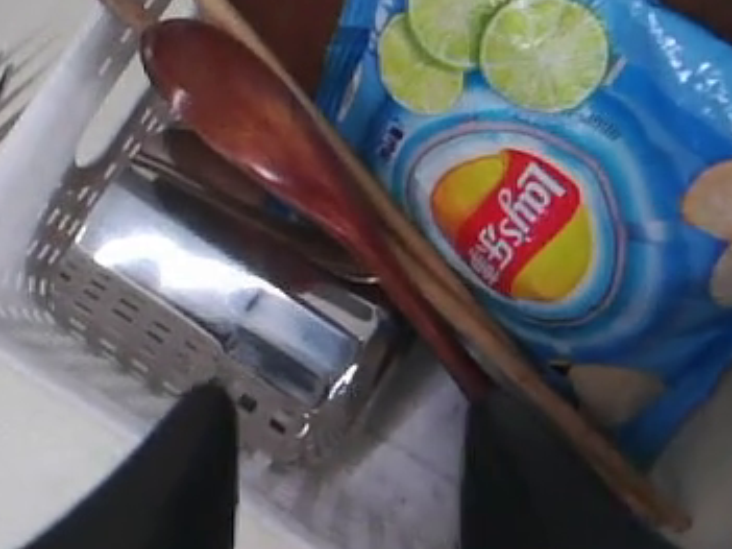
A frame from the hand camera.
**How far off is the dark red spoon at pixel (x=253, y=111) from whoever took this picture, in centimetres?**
21.7 cm

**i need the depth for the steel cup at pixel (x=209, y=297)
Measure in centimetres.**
24.8 cm

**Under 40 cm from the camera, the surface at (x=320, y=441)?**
yes

